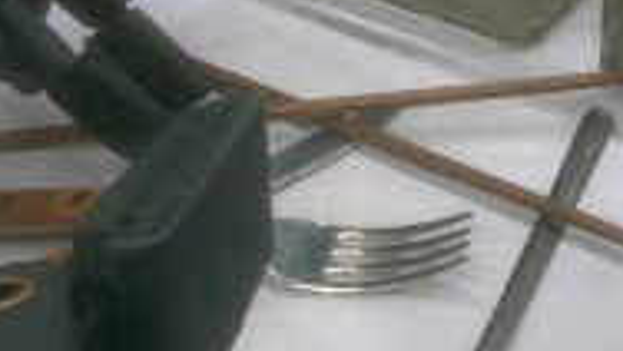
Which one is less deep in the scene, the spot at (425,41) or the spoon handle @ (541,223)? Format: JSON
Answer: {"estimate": "spoon handle @ (541,223)"}
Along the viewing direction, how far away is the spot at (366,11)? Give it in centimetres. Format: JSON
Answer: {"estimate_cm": 30.9}
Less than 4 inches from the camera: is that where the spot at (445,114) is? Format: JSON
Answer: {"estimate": false}
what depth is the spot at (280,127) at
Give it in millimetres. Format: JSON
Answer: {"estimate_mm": 266}
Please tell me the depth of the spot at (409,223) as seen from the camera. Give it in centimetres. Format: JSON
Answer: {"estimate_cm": 21.9}
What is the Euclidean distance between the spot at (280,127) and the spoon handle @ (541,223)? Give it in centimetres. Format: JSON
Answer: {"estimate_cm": 10.3}
